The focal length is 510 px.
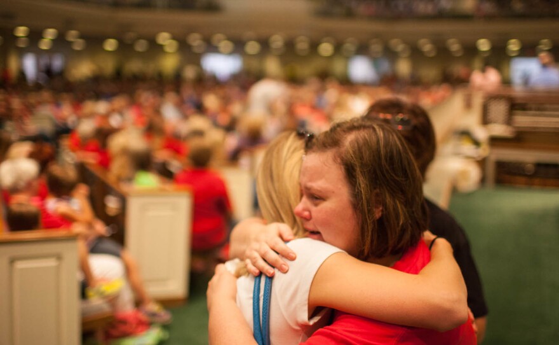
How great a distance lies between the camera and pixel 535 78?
10.2 m

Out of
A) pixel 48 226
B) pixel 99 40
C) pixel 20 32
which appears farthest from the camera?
pixel 99 40

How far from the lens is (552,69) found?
1009cm

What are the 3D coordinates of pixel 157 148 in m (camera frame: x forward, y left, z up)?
(7.38, 1.77, 0.35)

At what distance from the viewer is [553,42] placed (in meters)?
24.6

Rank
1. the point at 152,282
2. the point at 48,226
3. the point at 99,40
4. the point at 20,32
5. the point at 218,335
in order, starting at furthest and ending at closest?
1. the point at 99,40
2. the point at 152,282
3. the point at 48,226
4. the point at 20,32
5. the point at 218,335

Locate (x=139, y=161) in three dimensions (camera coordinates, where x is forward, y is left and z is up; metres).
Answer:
(5.07, 1.39, 0.10)

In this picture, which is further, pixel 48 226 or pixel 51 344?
pixel 48 226

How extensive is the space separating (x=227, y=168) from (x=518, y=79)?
25466 mm

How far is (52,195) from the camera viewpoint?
3.90m

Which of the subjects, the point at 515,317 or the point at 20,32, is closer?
the point at 20,32

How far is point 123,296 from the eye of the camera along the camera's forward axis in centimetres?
407

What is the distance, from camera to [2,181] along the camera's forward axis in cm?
361

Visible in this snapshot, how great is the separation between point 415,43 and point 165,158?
25133mm

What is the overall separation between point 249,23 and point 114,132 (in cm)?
2260

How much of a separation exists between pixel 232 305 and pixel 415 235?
50 centimetres

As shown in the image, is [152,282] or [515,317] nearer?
[515,317]

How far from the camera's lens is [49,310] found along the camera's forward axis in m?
2.94

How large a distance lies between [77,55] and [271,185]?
5.42m

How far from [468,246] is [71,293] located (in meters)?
2.31

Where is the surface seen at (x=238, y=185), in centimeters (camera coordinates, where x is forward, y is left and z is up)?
(646, 52, -17)

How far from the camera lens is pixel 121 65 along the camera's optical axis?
59.5 feet

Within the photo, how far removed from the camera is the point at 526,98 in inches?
307
